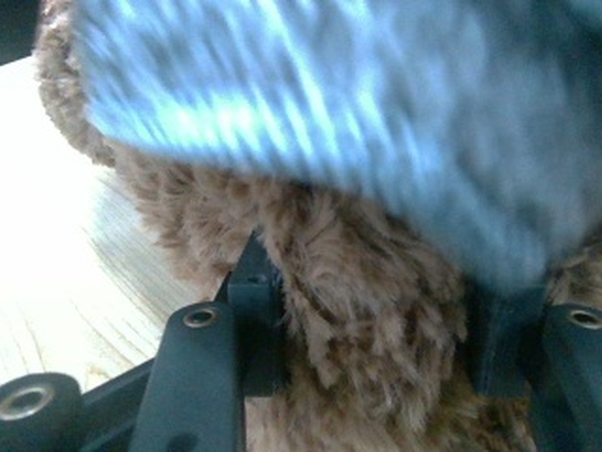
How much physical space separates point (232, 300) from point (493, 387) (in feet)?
0.170

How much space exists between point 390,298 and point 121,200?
198mm

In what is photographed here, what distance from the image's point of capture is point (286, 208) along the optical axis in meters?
0.083

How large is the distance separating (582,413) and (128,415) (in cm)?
6.6

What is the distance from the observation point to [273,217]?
0.083m

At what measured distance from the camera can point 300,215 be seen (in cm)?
8.2

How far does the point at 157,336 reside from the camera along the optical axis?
0.528ft

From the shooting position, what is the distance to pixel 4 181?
272mm

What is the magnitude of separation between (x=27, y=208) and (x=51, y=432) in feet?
0.755

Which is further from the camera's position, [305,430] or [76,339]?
[76,339]

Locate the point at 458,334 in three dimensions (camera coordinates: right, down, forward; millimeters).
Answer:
(31, 21, 77)

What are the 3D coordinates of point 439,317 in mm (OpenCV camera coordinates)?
(26, 17, 76)

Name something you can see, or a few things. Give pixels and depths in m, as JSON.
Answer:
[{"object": "brown fur", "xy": [358, 283], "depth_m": 0.075}]

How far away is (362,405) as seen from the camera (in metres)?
0.079

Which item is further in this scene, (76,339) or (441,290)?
(76,339)

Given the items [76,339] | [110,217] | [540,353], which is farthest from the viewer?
[110,217]

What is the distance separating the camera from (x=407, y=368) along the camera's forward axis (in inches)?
3.00

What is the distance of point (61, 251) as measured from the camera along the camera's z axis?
0.210 metres
